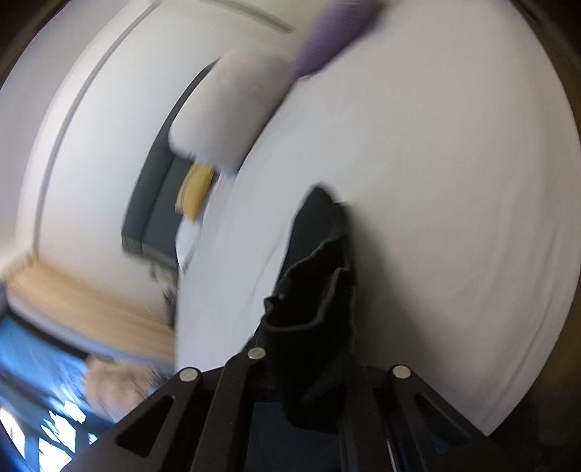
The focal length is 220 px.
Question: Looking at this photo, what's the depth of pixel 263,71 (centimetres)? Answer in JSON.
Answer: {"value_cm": 77.9}

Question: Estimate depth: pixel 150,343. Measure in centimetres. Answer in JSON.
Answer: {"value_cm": 167.1}

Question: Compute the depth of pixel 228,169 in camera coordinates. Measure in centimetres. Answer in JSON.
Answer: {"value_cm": 103.9}

